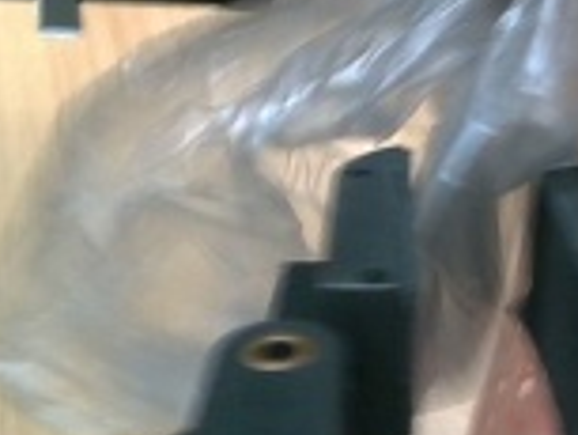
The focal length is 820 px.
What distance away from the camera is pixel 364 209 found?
3.47 inches

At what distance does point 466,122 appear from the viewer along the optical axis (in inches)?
3.68

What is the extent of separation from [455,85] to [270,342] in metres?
0.045

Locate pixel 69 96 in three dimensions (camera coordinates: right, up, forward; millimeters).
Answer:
(-99, 56, 391)

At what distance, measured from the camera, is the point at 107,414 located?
25.9 cm

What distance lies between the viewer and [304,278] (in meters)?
0.077

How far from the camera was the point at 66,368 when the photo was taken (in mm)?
269

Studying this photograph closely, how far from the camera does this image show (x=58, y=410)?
263 millimetres

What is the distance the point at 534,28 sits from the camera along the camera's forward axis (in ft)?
0.295

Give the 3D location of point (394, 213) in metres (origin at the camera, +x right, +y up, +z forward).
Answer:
(0.011, 0.000, 0.087)

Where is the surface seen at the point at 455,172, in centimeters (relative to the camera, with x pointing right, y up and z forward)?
(2.0, 0.5, 9.4)

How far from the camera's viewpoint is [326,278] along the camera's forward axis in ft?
0.249

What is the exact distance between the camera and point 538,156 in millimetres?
93
